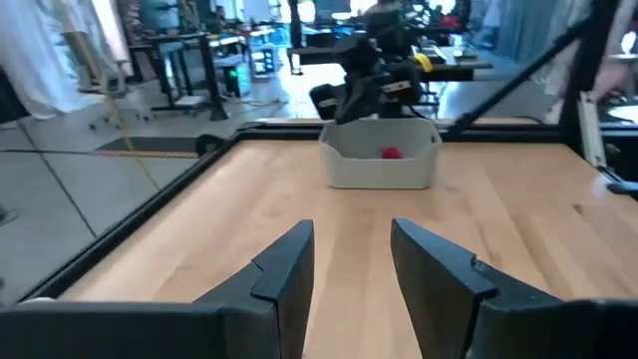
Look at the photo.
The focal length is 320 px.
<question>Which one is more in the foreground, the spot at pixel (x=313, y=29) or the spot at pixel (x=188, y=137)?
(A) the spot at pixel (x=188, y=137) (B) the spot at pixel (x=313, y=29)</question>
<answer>(B) the spot at pixel (x=313, y=29)</answer>
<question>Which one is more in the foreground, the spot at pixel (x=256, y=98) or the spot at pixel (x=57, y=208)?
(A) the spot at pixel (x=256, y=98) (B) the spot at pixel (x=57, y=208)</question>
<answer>(B) the spot at pixel (x=57, y=208)</answer>
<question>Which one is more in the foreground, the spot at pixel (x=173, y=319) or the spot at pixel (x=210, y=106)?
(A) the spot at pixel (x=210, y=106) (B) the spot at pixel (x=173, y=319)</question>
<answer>(B) the spot at pixel (x=173, y=319)</answer>
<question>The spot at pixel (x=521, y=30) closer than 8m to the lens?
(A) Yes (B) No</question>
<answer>(A) Yes</answer>
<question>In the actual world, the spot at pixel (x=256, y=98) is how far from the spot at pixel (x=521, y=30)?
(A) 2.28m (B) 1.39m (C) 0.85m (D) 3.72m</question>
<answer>(D) 3.72m</answer>
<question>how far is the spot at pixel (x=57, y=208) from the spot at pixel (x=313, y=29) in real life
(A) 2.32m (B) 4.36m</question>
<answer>(A) 2.32m</answer>
